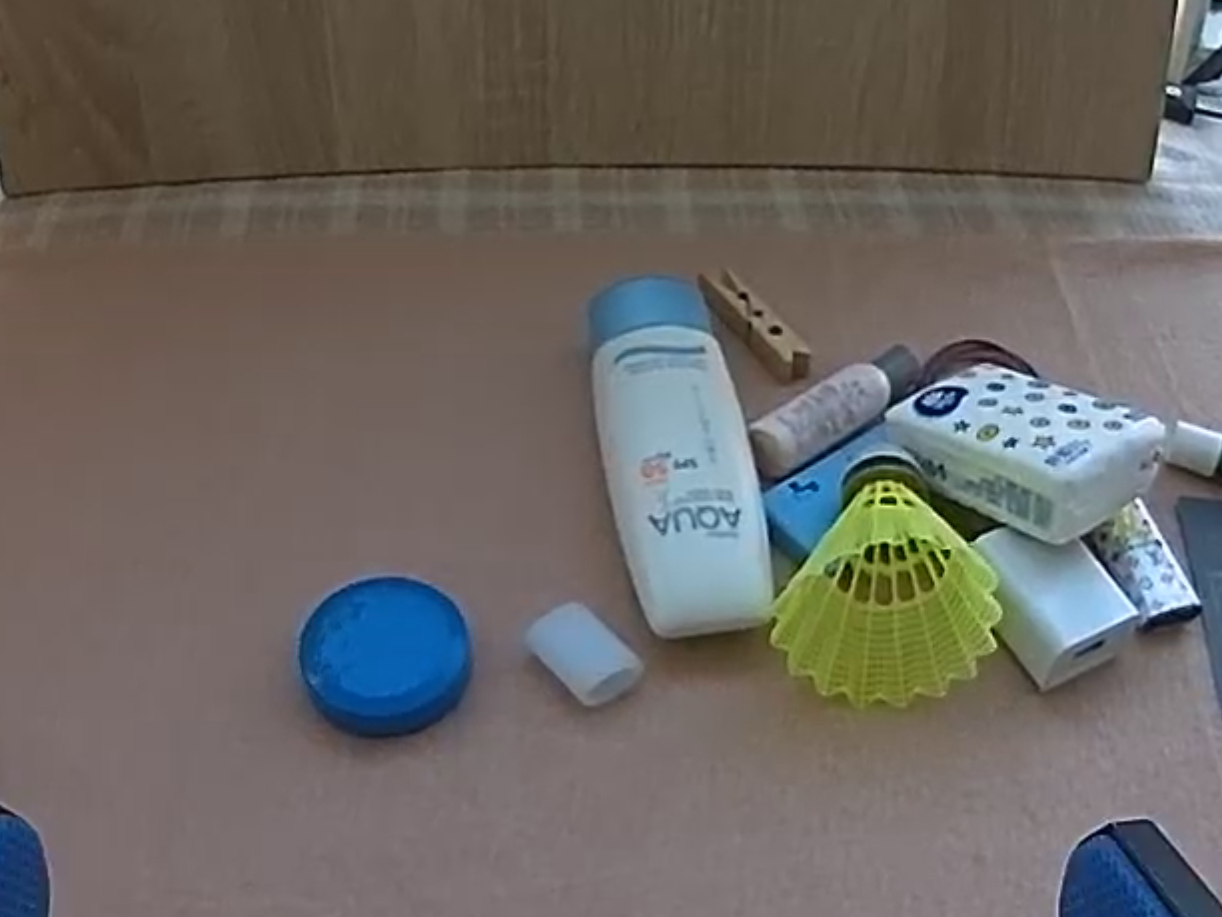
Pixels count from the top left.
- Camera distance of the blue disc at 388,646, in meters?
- 0.347 m
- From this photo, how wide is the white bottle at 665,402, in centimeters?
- 4.6 cm
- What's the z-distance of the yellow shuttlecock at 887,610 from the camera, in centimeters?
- 32.7 cm
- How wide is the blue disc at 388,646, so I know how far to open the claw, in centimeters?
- 4.9 cm
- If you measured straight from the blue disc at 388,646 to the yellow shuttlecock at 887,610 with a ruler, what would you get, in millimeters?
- 141 mm
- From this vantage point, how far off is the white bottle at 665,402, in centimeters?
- 39.1 cm
